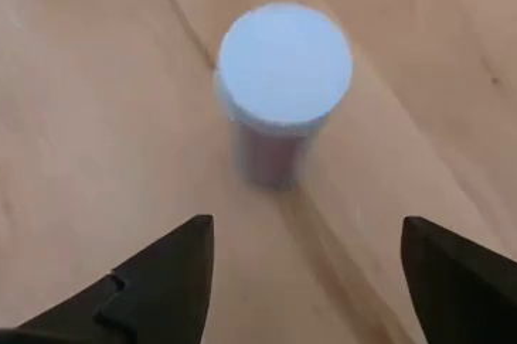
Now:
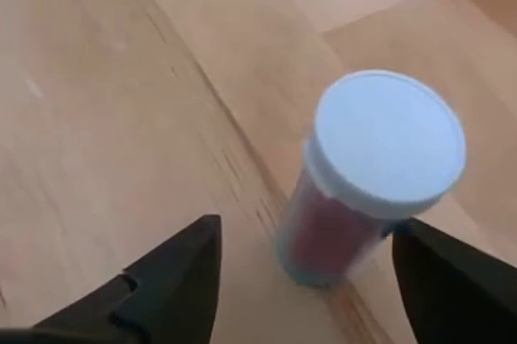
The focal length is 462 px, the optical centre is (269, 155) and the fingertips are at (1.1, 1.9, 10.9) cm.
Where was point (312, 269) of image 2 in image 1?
[260, 175]
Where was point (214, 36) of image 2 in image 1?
out of view
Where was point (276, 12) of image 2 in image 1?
out of view
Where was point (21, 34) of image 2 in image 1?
out of view
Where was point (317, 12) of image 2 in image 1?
out of view
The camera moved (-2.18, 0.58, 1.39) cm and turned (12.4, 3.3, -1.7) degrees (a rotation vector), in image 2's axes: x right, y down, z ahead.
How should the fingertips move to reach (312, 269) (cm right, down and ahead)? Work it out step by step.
Same point in image 1: (260, 175)
Lens distortion: small
With the camera's turn undone = (260, 175) rotated by (-12.4, -3.3, 1.7) degrees = (230, 277)
Disparity in x = 230 - 312 = -82 px
Pixels from centre = 230 - 269 = -39 px
Depth = (focal length * move right - pixels from centre * move ahead) / disparity = (462 * (-2.18) - (-39) * 1.39) / (-82) = (-1007.16 - (-54.21)) / (-82) = -952.95 / (-82) = 11.6 cm
Right of the camera = (x - centre x) * depth / focal length = (312 - 269) * 11.6 / 462 = 1.1 cm
Down from the camera = (y - centre y) * depth / focal length = (269 - 155) * 11.6 / 462 = 2.9 cm
Offset = (right, down, depth) - fingertips = (1.1, 2.9, 11.6) - (1.1, 1.9, 10.9) = (0.0, 1.0, 0.7) cm
Would the fingertips close on that exact spot? maybe
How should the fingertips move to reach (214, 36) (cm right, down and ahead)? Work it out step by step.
Same point in image 1: out of view, so can't triangulate
Estimated depth ~ 16.8 cm
Right of the camera = (x - centre x) * depth / focal length = (214 - 269) * 16.8 / 462 = -2.0 cm
Down from the camera = (y - centre y) * depth / focal length = (36 - 155) * 16.8 / 462 = -4.3 cm
Offset = (right, down, depth) - fingertips = (-2.0, -4.3, 16.8) - (1.1, 1.9, 10.9) = (-3.1, -6.2, 5.9) cm
Would the fingertips close on that exact spot? no
